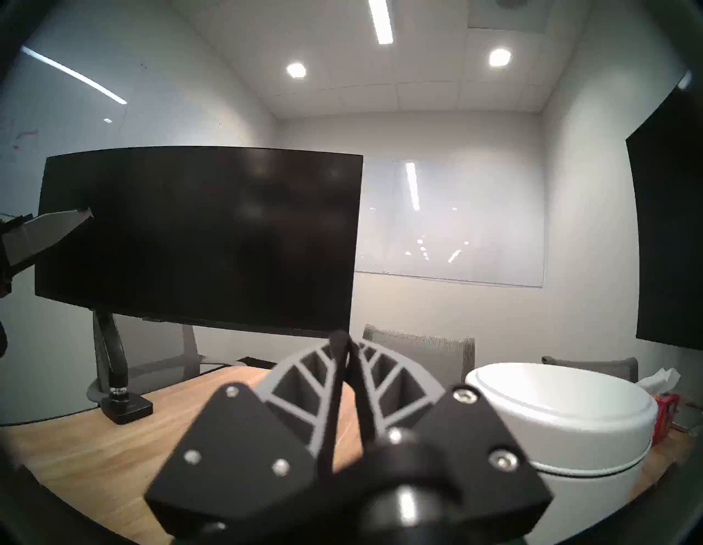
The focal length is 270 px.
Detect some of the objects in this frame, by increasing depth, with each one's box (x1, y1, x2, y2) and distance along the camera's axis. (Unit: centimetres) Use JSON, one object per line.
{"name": "black monitor", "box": [35, 147, 363, 337], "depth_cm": 49.9}
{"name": "gray mesh chair", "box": [363, 324, 475, 388], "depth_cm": 99.8}
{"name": "gray mesh chair", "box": [87, 315, 245, 403], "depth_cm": 100.6}
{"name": "whiteboard", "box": [355, 157, 545, 287], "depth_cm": 256.2}

